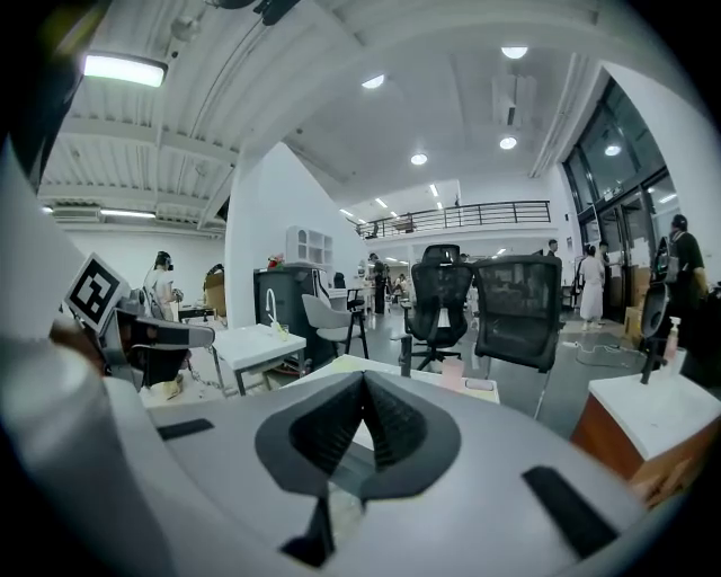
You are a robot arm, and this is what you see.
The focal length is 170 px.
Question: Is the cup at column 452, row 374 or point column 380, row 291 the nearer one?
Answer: The cup at column 452, row 374.

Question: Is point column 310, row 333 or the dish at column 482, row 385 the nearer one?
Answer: The dish at column 482, row 385.

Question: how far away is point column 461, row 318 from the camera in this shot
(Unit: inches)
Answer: Roughly 52.3 in.

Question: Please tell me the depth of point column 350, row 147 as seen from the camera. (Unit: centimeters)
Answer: Roughly 489.2 cm.

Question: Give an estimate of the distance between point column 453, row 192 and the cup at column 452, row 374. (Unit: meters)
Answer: Roughly 7.368 m.

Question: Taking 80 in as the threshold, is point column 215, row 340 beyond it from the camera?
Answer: No.

